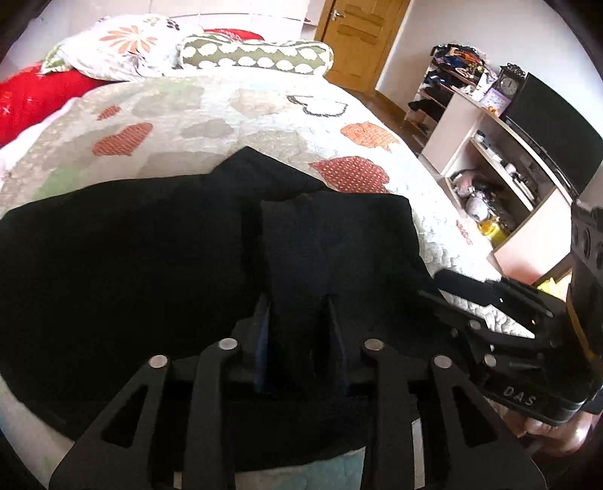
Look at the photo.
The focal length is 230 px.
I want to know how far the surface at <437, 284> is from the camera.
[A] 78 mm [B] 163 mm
B
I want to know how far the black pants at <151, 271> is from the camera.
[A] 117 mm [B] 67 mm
A
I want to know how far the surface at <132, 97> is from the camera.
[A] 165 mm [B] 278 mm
B
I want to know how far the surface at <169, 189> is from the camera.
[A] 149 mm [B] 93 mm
A
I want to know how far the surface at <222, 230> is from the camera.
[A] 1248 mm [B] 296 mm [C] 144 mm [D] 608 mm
C
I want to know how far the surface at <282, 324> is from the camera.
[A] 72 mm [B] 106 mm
B
